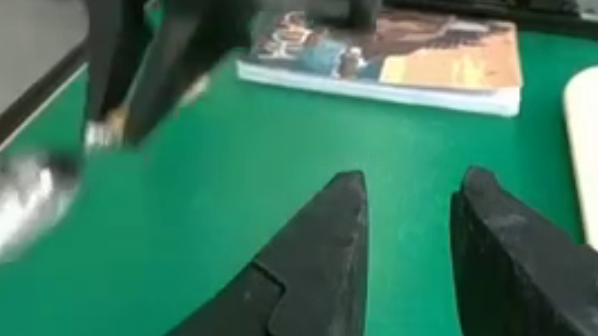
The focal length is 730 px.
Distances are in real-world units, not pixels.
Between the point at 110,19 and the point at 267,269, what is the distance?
250 mm

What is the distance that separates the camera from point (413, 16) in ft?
2.105

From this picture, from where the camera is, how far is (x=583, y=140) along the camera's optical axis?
479mm

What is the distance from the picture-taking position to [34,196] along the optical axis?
257 mm

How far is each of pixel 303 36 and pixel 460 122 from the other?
160mm

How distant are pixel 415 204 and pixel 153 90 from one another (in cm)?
19.9

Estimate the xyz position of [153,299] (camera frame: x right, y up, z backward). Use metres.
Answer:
(-0.073, -0.066, -0.388)

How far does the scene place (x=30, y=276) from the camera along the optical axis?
39.9cm

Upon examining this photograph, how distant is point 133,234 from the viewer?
42.5 cm

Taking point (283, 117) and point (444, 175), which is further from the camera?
point (283, 117)

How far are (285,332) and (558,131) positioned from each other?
1.591 feet

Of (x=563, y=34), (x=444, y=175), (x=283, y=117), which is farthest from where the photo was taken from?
(x=563, y=34)

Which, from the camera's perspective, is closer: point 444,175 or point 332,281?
point 332,281

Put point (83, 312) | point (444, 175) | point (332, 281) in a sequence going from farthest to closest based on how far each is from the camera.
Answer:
point (444, 175) → point (83, 312) → point (332, 281)

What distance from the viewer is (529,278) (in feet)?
0.239

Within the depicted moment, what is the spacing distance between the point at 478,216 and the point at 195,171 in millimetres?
391

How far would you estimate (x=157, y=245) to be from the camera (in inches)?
16.48

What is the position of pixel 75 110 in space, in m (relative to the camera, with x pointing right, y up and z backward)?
(-0.156, 0.041, -0.524)

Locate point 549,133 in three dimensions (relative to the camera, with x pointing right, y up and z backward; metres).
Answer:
(0.179, 0.025, -0.506)

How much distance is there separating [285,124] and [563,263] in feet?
1.443

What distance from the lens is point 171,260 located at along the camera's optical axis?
0.407 m

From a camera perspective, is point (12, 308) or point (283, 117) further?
point (283, 117)

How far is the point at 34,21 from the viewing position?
253.6 cm
